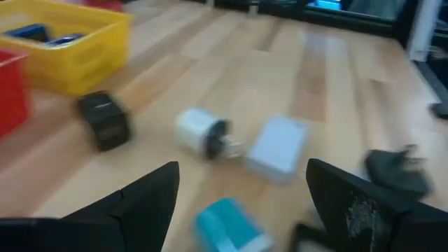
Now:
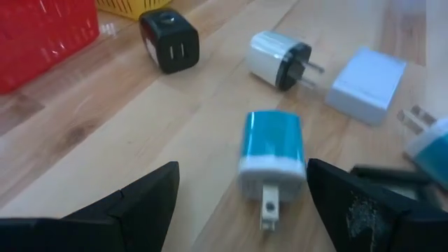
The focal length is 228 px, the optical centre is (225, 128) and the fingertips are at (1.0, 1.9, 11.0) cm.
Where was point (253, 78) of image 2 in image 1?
[182, 150]
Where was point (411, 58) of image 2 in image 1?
[316, 117]
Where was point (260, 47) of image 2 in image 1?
[185, 125]
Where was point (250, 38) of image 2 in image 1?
[179, 112]
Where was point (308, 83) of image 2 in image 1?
[231, 151]
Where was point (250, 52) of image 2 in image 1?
[177, 130]
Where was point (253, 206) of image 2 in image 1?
out of view
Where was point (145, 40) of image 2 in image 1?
[79, 123]
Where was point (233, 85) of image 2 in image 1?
[164, 157]
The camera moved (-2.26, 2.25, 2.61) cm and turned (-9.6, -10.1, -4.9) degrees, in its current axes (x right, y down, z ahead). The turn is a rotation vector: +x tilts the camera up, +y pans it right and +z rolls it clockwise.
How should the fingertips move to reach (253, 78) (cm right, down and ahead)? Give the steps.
In image 1: (182, 150)
Lens distortion: small
Without the rotation = (182, 150) rotated by (9.6, 10.1, 4.9) degrees = (223, 110)
Shift in y = 110 − 78 = 32 px
Pixels from centre = 110 − 128 = -18 px
Depth = (focal length × move down − pixels from centre × move ahead) ÷ shift = (228 × 2.25 − (-18) × 2.61) ÷ 32 = (513 − (-46.98)) ÷ 32 = 559.98 ÷ 32 = 17.5 cm
Right of the camera = (x − centre x) × depth ÷ focal length = (253 − 225) × 17.5 ÷ 228 = 2.1 cm
Down from the camera = (y − centre y) × depth ÷ focal length = (78 − 128) × 17.5 ÷ 228 = -3.8 cm
From the fingertips = (right, down, depth) − fingertips = (2.1, -3.8, 17.5) − (1.0, 1.9, 11.0) = (1.1, -5.7, 6.5) cm
Between the fingers? no
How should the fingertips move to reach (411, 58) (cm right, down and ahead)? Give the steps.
In image 1: (316, 117)
Lens distortion: small, but the point shifts too little to triangulate reliably
Depth by eye ≈ 21.3 cm
Right of the camera ≈ 17.7 cm
Down from the camera ≈ -6.6 cm
From the fingertips = (right, down, depth) − fingertips = (17.7, -6.6, 21.3) − (1.0, 1.9, 11.0) = (16.7, -8.5, 10.3) cm
Between the fingers? no
